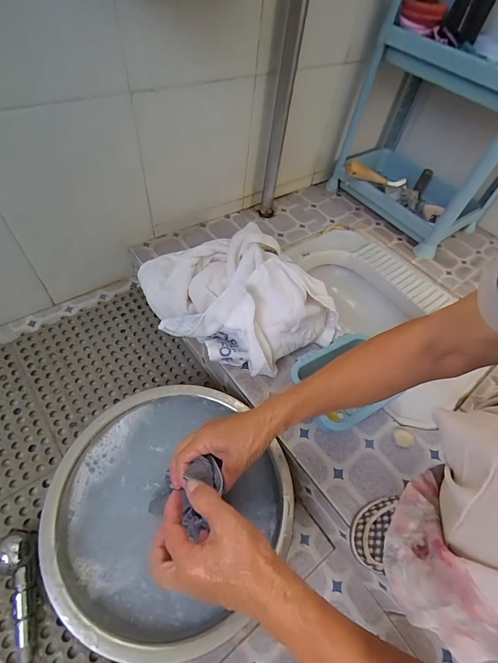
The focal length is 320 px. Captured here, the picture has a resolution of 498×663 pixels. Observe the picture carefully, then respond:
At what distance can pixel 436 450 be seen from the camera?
1.719ft

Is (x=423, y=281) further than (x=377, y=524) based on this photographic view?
Yes

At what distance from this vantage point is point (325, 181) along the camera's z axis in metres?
0.98

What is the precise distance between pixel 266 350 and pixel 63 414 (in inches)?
15.48

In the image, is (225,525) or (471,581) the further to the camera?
(225,525)

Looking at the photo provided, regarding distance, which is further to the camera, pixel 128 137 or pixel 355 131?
pixel 355 131

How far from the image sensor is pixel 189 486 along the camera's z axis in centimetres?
32.0

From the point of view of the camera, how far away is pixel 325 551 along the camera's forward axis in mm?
518

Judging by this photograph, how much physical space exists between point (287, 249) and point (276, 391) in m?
0.40

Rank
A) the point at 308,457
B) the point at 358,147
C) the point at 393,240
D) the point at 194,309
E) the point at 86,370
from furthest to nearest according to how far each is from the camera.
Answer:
the point at 358,147, the point at 393,240, the point at 86,370, the point at 194,309, the point at 308,457

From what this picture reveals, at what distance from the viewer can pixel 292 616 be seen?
0.781 feet

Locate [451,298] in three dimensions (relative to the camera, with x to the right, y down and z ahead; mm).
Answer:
(468, -76, 745)

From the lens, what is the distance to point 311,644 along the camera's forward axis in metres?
0.23

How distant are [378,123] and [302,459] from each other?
37.23 inches

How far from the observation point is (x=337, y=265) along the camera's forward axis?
829 mm

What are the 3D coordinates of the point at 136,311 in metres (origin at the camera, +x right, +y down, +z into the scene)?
(-0.254, -0.045, 0.734)

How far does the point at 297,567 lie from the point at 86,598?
295 millimetres

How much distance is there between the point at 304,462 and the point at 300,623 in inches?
10.31

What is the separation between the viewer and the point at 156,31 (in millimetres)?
445

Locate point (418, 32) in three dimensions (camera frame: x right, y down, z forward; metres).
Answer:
(0.350, -0.618, 0.669)

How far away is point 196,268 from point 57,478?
1.317 feet

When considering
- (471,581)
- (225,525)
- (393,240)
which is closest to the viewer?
(471,581)

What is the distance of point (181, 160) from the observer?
733 millimetres
